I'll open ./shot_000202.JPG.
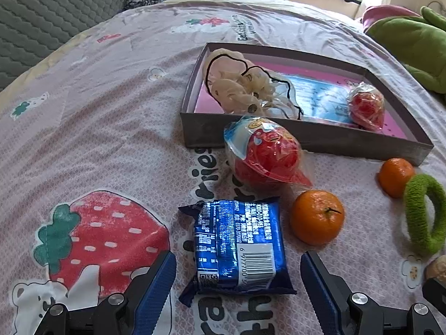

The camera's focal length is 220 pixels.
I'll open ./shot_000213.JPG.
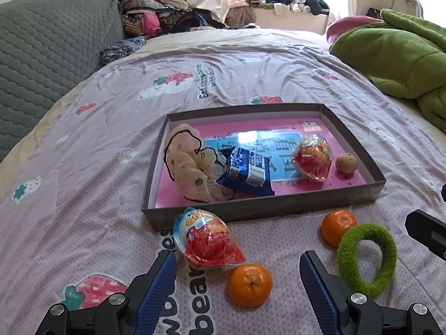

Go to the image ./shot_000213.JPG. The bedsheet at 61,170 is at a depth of 31.5 cm.
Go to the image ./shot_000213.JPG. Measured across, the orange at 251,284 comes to 3.8 cm.
